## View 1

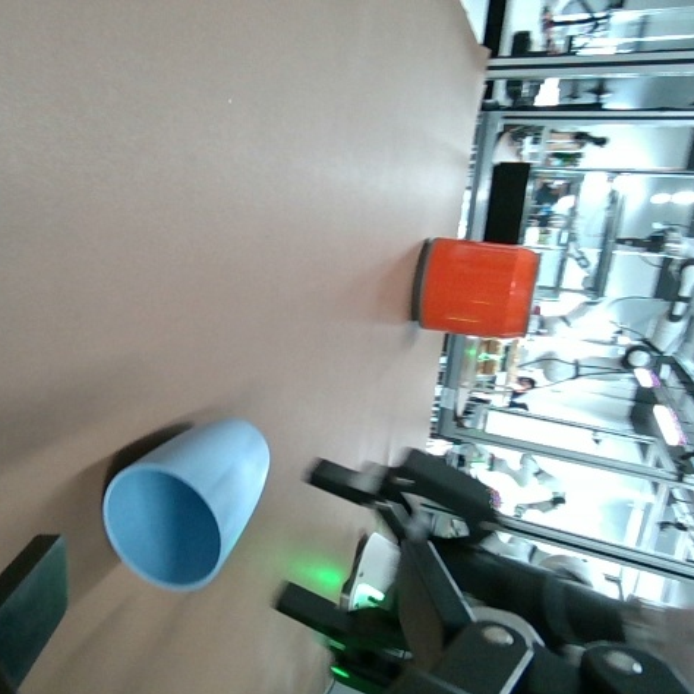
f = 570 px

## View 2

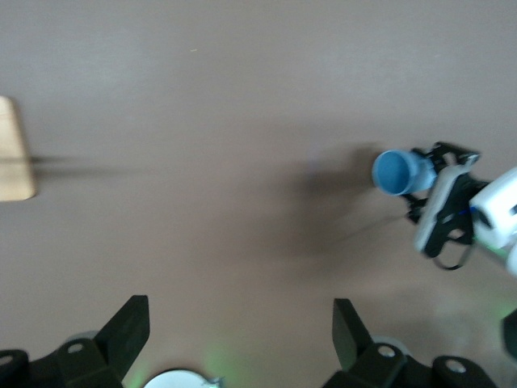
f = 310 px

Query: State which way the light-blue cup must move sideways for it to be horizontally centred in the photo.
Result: left
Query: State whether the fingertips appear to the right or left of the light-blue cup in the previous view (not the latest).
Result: right
